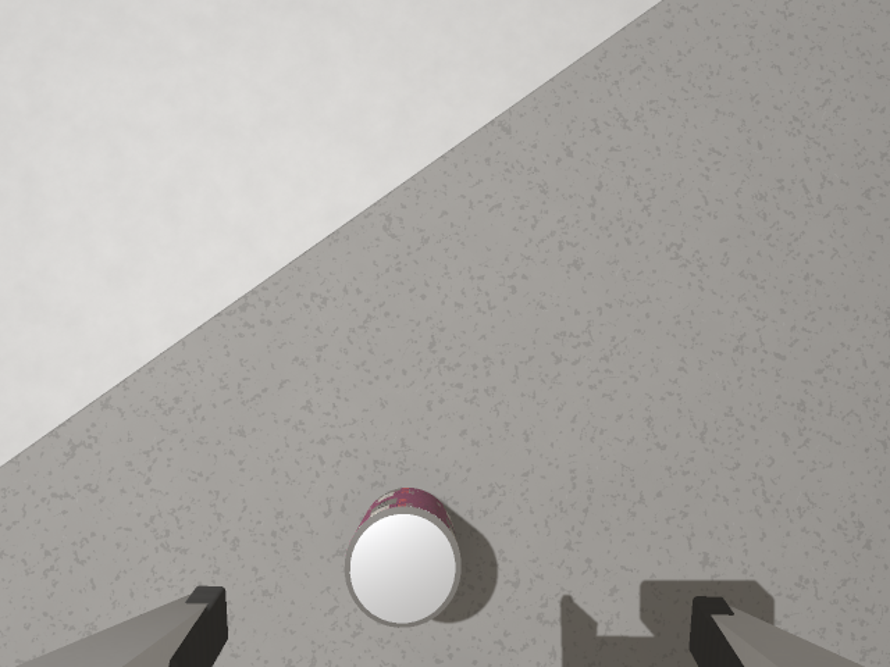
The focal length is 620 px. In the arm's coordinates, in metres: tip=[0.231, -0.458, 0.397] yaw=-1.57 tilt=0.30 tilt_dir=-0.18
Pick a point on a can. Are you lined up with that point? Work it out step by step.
Can: at (403, 559)
Going straight down, the gripper lands at: (430, 454)
Error right in the picture ≈ -0.017 m
Error up in the picture ≈ -0.058 m
Picture right, in the arm's axes = (cos(yaw), sin(yaw)) = (cos(-1.57), sin(-1.57)) = (0.001, -1.000)
Picture up, in the arm's axes = (-sin(yaw), cos(yaw)) = (1.000, 0.001)
Move = error right · picture right + error up · picture up = -0.017 · (0.001, -1.000) + (-0.058) · (1.000, 0.001) = (-0.058, 0.017) m
New position = tip + move = (0.231, -0.458) + (-0.058, 0.017) = (0.173, -0.441) m
Length of the move = √((-0.058)² + 0.017²) = 0.060 m
Lined up (within 0.02 m)? 0.060 ≥ 0.02, so no
